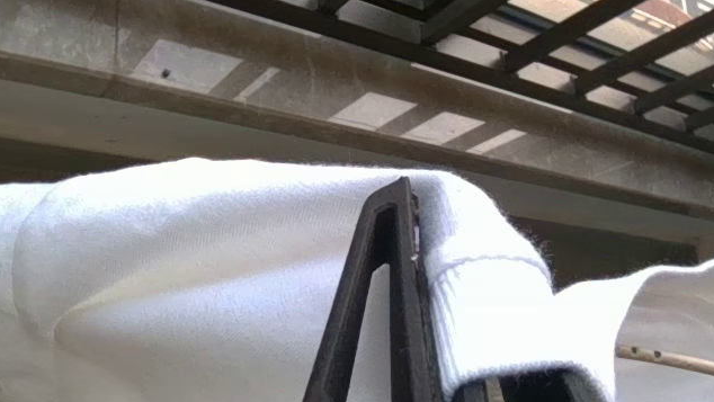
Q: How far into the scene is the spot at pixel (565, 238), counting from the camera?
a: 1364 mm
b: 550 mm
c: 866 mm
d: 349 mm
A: a
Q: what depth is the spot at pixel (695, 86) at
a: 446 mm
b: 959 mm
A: b
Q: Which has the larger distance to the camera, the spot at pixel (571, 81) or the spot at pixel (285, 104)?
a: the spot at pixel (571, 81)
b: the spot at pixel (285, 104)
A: a
